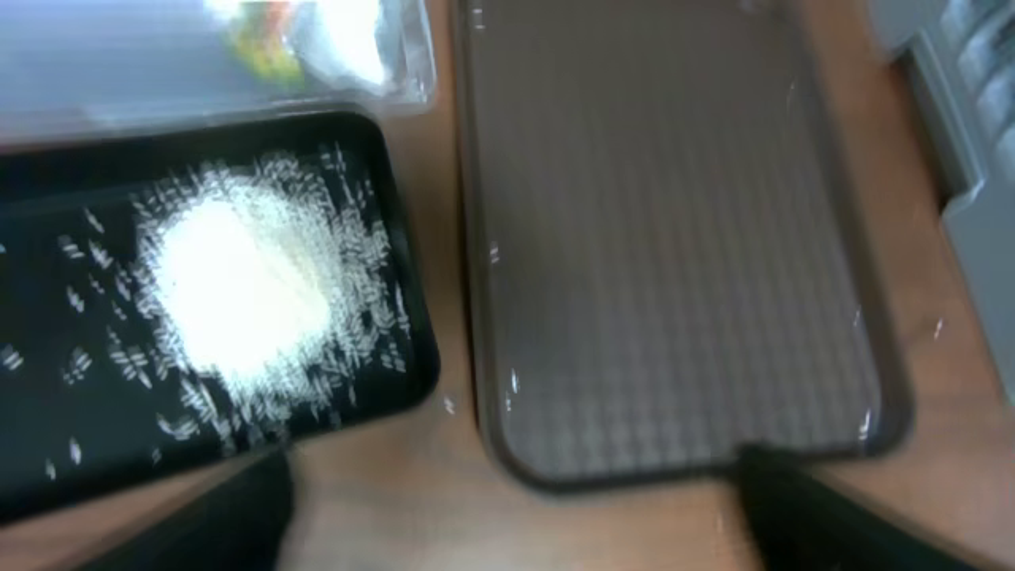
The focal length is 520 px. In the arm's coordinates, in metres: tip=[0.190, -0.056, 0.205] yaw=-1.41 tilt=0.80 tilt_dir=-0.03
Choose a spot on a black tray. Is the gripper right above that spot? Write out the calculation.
Black tray: pixel (92, 413)
Where the gripper would land: (436, 461)
Offset right in the image ≈ -0.185 m
Offset up in the image ≈ 0.022 m
Image right, in the arm's axes = (cos(yaw), sin(yaw)) = (cos(-1.41), sin(-1.41)) = (0.160, -0.987)
Image up, in the arm's axes = (-sin(yaw), cos(yaw)) = (0.987, 0.160)
Move = offset right × image right + offset up × image up = -0.185 × (0.160, -0.987) + 0.022 × (0.987, 0.160) = (-0.008, 0.186) m
Goal = tip + move = (0.190, -0.056) + (-0.008, 0.186) = (0.182, 0.130) m
Distance to move = √((-0.008)² + 0.186²) = 0.186 m
Lined up (within 0.02 m)? 0.186 ≥ 0.02, so no
